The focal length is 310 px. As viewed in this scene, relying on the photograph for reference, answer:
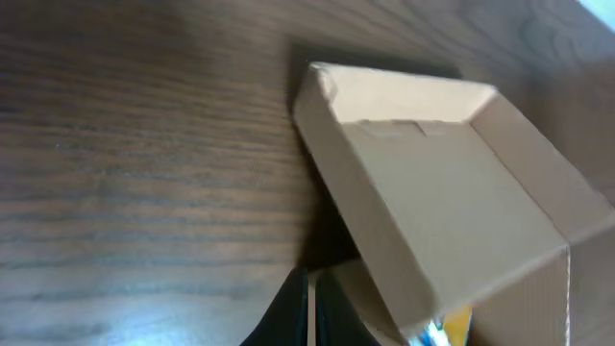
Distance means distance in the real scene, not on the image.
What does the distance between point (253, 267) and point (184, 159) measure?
8.2 cm

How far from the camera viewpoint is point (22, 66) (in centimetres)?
13.8

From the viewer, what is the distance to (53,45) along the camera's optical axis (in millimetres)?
144

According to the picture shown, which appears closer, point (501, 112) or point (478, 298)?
point (478, 298)

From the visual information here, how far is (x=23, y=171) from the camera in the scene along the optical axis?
0.139 meters

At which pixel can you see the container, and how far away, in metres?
[431, 192], 0.206 metres

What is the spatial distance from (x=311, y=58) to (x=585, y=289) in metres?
0.665

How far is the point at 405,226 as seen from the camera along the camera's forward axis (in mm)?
176

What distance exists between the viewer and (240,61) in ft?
0.635

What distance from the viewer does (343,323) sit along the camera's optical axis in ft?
0.205

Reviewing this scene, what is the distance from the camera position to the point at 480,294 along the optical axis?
0.169 metres

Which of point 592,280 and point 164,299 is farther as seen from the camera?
point 592,280

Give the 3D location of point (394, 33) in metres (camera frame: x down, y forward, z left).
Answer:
(-0.122, 0.268, -0.073)

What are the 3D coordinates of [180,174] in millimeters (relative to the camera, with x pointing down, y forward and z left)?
(0, 176, 73)

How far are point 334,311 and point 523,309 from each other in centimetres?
28.3

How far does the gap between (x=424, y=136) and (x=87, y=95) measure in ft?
0.729

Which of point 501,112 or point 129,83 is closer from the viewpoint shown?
point 129,83

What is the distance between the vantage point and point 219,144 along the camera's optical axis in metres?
0.188
